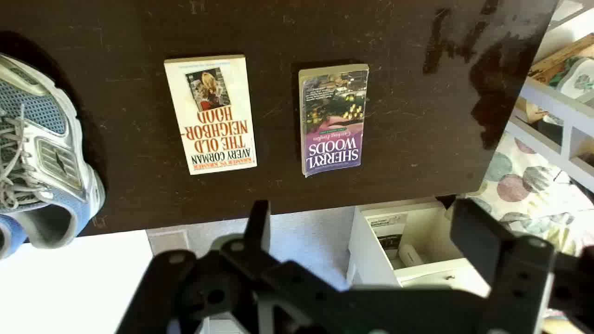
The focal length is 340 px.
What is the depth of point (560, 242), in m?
1.518
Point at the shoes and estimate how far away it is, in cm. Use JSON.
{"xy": [53, 155], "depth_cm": 44.4}
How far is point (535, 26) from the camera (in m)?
0.541
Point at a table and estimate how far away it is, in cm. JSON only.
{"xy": [417, 139], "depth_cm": 61.9}
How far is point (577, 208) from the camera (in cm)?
141.8
